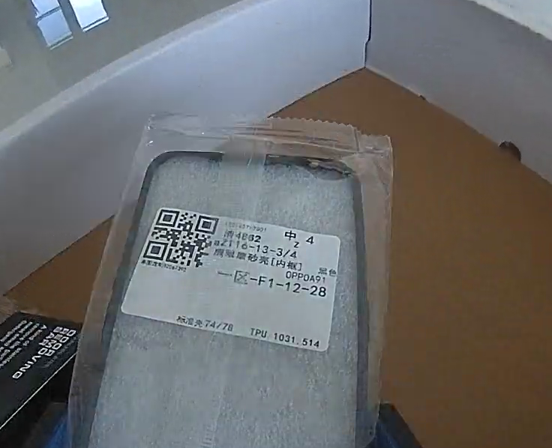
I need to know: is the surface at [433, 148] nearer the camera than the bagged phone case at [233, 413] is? No.
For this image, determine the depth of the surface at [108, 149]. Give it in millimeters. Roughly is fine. 269 millimetres.
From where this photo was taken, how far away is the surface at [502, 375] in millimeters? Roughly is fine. 208 millimetres.
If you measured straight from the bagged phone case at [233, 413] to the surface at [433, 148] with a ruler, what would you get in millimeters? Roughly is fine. 258 millimetres.
